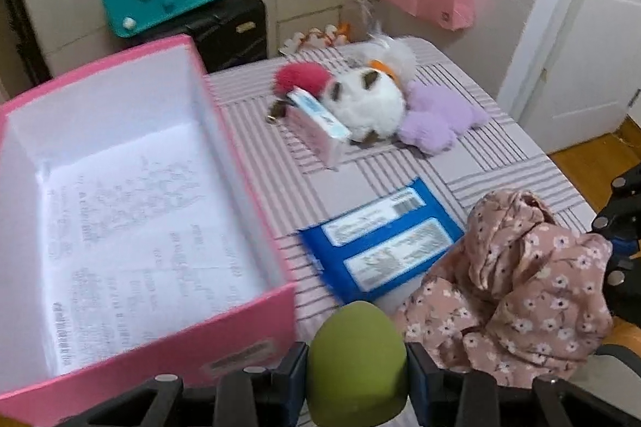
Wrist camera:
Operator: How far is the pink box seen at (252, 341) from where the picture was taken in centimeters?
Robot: Close to 23.3 cm.
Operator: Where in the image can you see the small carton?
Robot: (320, 126)
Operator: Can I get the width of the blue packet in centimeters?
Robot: Probably around 7.5 cm.
